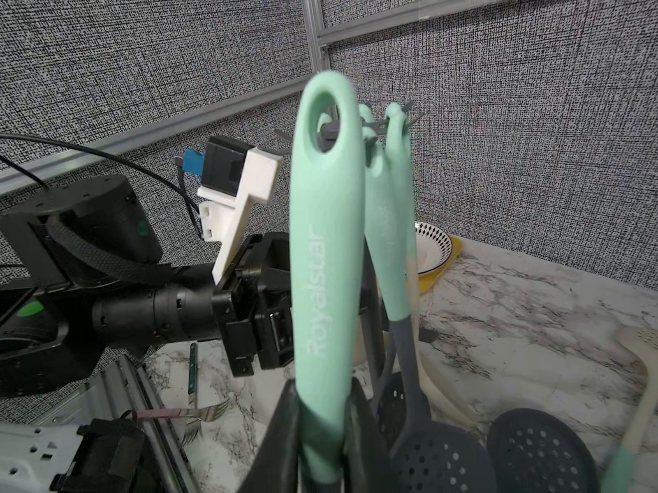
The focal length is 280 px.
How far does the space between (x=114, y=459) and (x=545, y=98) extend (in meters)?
0.83

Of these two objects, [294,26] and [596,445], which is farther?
[294,26]

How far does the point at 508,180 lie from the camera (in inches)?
24.33

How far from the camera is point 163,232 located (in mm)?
626

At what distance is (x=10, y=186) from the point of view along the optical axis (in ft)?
1.38

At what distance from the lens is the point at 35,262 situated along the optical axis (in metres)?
0.17

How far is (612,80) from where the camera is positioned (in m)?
0.45

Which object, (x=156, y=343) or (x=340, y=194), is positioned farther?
(x=156, y=343)

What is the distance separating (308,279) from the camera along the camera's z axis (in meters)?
0.07

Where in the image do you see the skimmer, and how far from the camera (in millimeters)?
(325, 256), 63 millimeters

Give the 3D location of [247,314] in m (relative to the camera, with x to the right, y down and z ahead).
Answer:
(-0.053, 0.041, 0.180)

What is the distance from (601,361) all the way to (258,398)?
55.2 cm

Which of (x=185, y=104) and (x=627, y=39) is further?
(x=185, y=104)

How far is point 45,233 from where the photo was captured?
0.16 meters

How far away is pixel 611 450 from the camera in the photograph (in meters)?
0.36

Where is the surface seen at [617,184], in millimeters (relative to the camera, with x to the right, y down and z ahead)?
(514, -103, 500)

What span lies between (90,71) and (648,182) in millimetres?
978

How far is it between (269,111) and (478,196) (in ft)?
1.88
